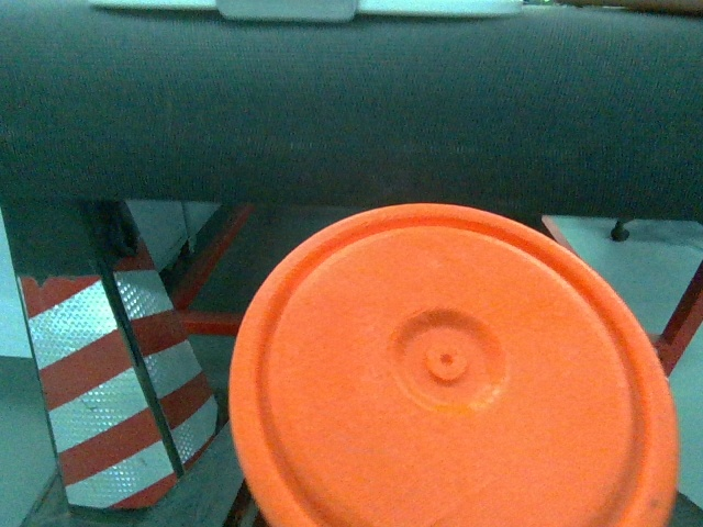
Give an estimate of the distance between point (145, 127) and the large round orange plastic disc at pixel (450, 373). In cm, please.
Answer:
18.3 centimeters
Which is closer to the camera if you compare the large round orange plastic disc at pixel (450, 373) and point (237, 159)?
Answer:
the large round orange plastic disc at pixel (450, 373)
Now find how far point (102, 460) is from point (237, 159). In cm, please.
Answer:
65.0 centimeters
farther from camera: point (432, 404) or point (536, 169)?
Answer:
point (536, 169)
Looking at this photo, what's the depth of point (224, 107) (cm)?
Answer:
18.7 centimeters
In this image, which is closer: point (392, 119) or point (102, 460)?
Answer:
point (392, 119)
Report the depth value at point (145, 127). In cm, please.
Answer:
19.1 centimeters
